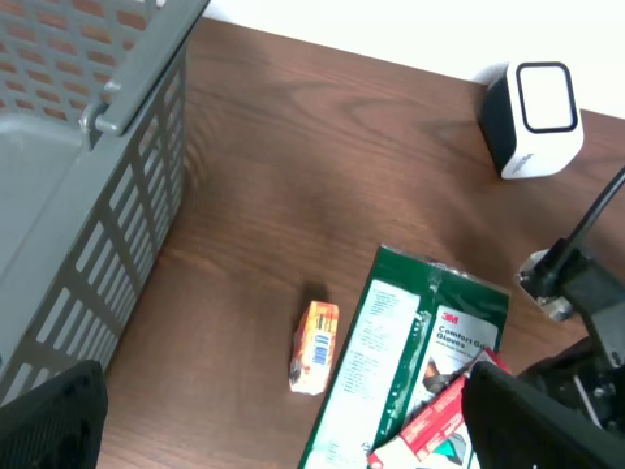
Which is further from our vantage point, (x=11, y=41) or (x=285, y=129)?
(x=285, y=129)

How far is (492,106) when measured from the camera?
53.6 centimetres

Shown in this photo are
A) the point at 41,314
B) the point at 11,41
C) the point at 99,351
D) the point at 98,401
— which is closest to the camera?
the point at 98,401

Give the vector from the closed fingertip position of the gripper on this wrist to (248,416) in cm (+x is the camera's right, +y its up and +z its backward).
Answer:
(-5.0, -13.0, -28.2)

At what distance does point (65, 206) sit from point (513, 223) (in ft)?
1.611

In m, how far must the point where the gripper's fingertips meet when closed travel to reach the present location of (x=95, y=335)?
0.218

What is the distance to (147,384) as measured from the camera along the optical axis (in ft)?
1.217

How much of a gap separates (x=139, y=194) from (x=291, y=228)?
0.728 feet

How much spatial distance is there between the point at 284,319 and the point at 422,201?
0.217 metres

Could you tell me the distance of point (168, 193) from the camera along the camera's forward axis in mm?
338

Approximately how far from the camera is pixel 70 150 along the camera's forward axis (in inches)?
16.60

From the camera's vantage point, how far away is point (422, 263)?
45.8 cm

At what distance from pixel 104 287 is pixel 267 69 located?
0.397 metres

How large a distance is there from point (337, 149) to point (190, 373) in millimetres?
303

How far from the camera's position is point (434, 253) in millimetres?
480

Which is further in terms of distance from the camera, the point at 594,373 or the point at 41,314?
the point at 594,373

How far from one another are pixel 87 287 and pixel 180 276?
201 mm

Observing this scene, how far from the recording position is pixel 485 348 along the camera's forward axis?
1.352 ft

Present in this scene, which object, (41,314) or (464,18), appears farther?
(464,18)

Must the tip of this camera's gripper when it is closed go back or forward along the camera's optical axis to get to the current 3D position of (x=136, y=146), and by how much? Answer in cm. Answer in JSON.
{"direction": "forward", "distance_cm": 12.2}

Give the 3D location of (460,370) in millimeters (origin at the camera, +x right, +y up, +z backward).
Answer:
(136, -126, -400)

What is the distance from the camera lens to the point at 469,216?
0.510 meters

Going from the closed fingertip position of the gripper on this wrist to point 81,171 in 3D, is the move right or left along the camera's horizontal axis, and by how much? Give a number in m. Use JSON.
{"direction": "left", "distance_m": 0.083}

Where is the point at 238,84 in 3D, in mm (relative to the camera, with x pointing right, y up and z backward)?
(-94, 191, -532)

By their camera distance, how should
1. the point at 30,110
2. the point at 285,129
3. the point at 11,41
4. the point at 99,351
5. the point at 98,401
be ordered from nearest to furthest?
1. the point at 98,401
2. the point at 99,351
3. the point at 11,41
4. the point at 30,110
5. the point at 285,129

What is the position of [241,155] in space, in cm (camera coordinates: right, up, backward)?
(-8.3, 9.2, -48.8)

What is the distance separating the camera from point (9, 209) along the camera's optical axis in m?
0.383
